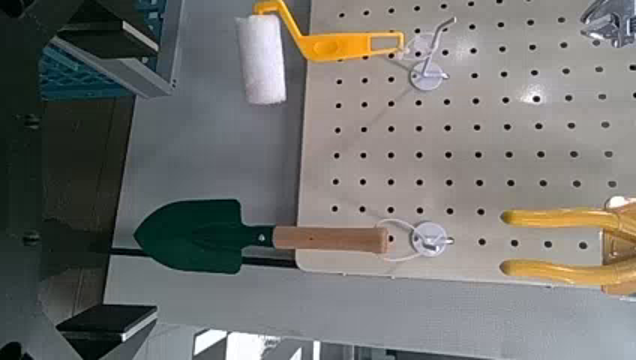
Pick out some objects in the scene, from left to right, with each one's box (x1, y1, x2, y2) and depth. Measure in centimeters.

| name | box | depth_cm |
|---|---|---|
| blue plastic crate | [39, 0, 166, 100] | 29.0 |
| green garden trowel | [134, 200, 388, 274] | 27.0 |
| yellow paint roller | [237, 0, 405, 105] | 29.9 |
| beige pegboard | [297, 0, 636, 282] | 32.6 |
| yellow handled pliers | [500, 196, 636, 288] | 21.6 |

